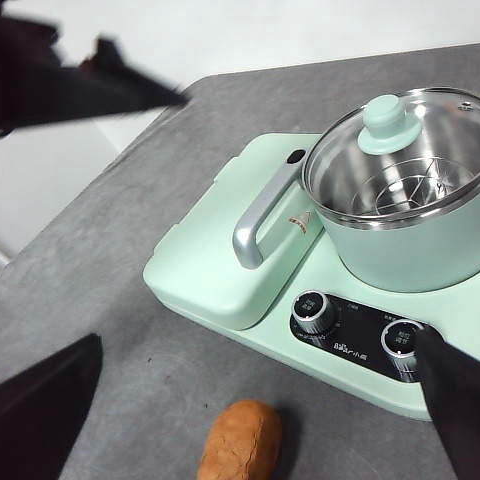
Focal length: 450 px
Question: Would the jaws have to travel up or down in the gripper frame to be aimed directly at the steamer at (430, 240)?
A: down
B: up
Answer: A

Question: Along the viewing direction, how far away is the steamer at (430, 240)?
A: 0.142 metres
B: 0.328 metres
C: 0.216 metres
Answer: B

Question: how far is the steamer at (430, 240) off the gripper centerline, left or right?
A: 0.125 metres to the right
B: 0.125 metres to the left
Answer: A

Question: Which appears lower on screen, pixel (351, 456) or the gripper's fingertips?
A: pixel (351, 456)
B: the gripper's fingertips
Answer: A

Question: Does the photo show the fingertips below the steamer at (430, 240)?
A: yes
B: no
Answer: A

